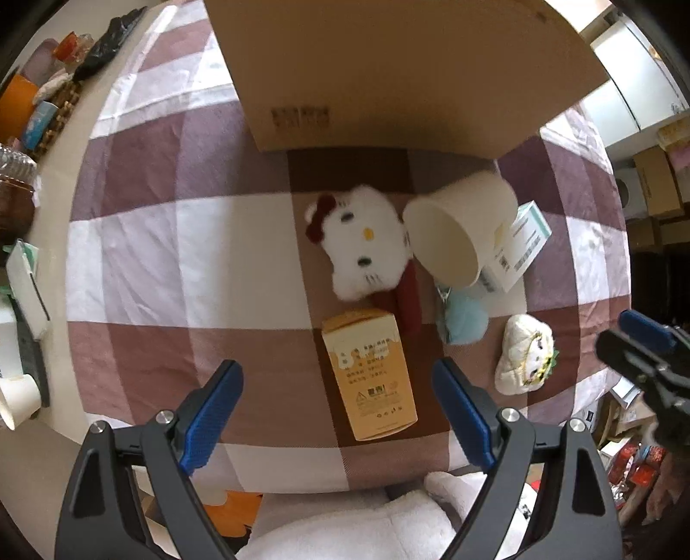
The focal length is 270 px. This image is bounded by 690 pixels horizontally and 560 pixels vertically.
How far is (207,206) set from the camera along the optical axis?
20.0cm

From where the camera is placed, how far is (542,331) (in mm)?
185

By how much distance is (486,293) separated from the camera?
0.206 metres

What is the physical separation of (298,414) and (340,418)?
3.5 cm

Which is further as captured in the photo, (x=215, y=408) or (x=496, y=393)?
(x=496, y=393)

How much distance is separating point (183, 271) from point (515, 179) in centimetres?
32.3

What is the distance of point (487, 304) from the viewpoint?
20.7 centimetres

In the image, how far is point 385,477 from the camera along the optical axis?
0.207 m

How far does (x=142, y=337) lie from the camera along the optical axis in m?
0.193

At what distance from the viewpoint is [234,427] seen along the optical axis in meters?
0.198

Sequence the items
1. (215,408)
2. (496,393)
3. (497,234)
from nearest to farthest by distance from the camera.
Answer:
(215,408) → (497,234) → (496,393)

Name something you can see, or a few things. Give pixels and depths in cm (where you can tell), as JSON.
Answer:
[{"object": "orange tub", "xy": [17, 104]}, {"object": "white-green carton", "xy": [518, 246], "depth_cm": 18.1}, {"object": "tipped paper cup", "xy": [457, 233]}, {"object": "small round plush", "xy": [524, 360], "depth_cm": 18.3}, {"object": "white cat plush", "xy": [362, 241]}, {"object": "cardboard box", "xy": [388, 73]}]

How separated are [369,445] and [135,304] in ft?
0.843

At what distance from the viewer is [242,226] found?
0.662 feet

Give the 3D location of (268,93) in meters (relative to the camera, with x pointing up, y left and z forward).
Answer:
(0.112, 0.045, 0.119)

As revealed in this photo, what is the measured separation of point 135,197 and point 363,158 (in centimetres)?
22.9

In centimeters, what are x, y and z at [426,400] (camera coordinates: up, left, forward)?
(-10.0, -7.0, 20.7)

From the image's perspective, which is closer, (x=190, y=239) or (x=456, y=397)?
(x=456, y=397)
